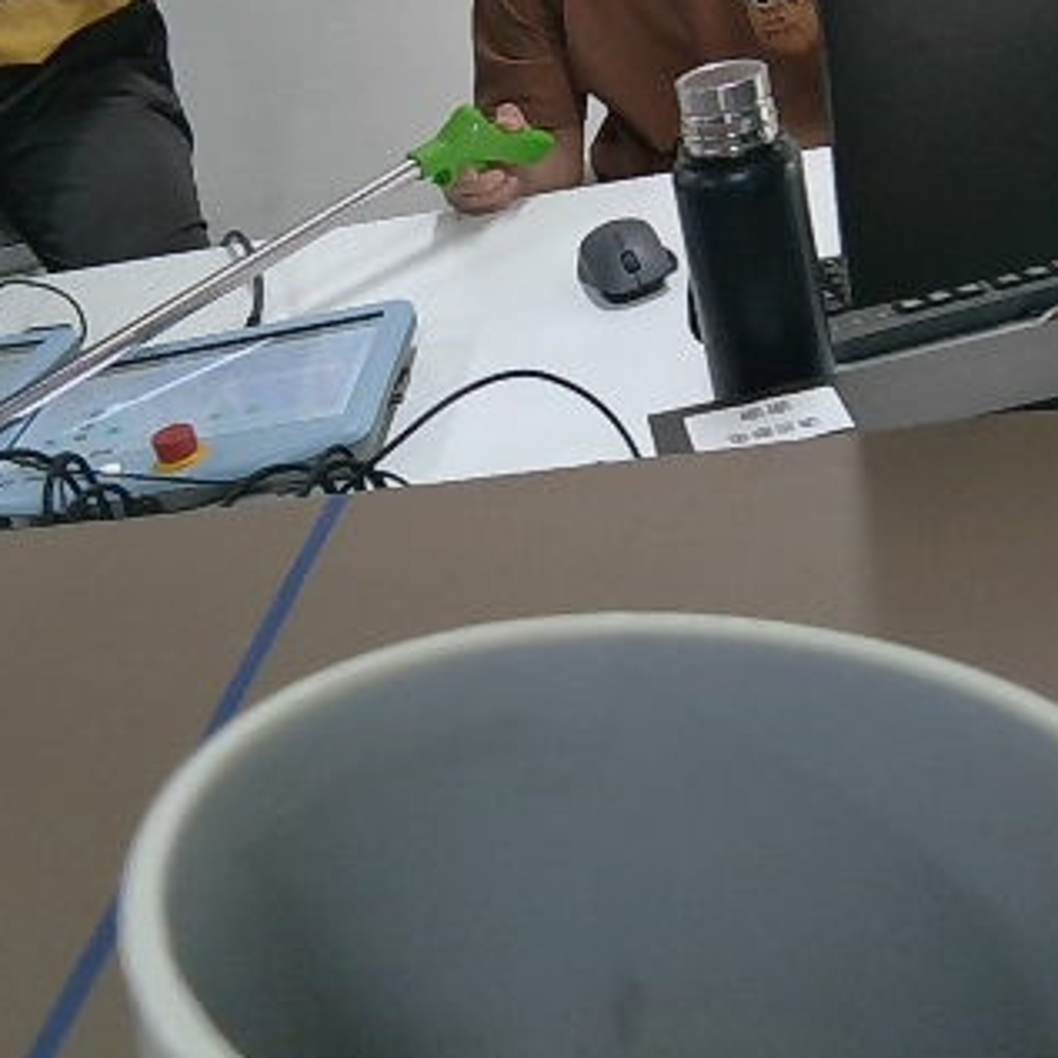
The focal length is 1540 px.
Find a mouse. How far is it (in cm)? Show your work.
Position in the image: (625, 265)
Opposite edges: (578, 284), (662, 242)
Size in pixels = sqrt((662 - 578)^2 + (284 - 242)^2) = 94 px
Physical size ≈ 7.0 cm
Depth = focal length * physical size / size in pixels = 1540 * 7.0 / 94 = 114.7 cm
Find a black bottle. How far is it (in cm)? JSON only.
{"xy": [745, 221], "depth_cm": 81.3}
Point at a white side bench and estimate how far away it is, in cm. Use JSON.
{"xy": [452, 342], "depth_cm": 115.2}
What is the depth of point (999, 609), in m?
0.559
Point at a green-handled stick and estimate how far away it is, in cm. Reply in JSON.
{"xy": [485, 145], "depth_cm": 132.5}
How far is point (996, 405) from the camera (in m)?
0.755
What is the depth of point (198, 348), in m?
1.174
